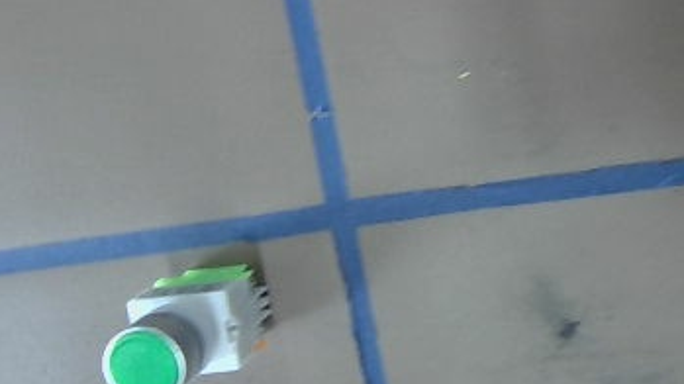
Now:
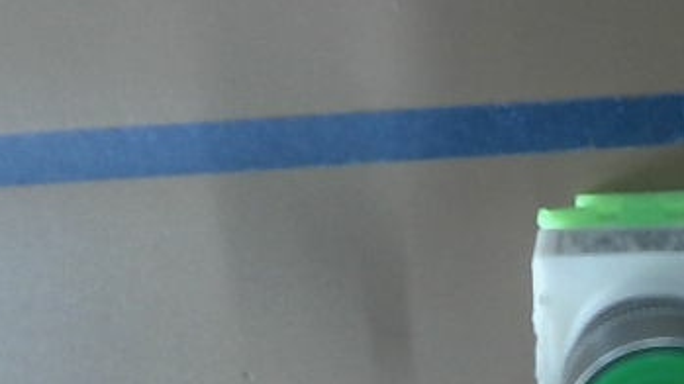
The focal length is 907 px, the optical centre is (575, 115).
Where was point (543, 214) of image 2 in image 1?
[160, 280]
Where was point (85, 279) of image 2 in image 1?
out of view
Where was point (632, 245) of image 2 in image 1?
[170, 293]
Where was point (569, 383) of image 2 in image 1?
[116, 349]
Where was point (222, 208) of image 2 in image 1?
[26, 289]
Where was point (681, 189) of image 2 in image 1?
[236, 264]
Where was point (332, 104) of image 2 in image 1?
[71, 236]
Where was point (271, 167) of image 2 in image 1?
[46, 267]
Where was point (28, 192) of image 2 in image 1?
out of view
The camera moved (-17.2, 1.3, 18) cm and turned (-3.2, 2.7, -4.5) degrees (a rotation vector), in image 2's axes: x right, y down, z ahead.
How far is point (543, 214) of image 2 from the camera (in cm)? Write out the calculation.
In image 1: (160, 280)
Lens distortion: small
Corrected for the turn = (160, 280) rotated by (3.2, -2.7, 4.5) degrees = (101, 196)
Shift in x = 101 - 543 = -442 px
Pixels from centre = 101 - 575 = -474 px
Depth = (focal length · move right - pixels from centre · move ahead) / shift = (907 · (-17.2) - (-474) · 18) / (-442) = (-15600.4 - (-8532)) / (-442) = -7068.4 / (-442) = 16.0 cm
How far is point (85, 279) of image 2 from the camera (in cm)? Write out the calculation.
In image 1: out of view, so can't triangulate
Depth by eye ≈ 17.5 cm
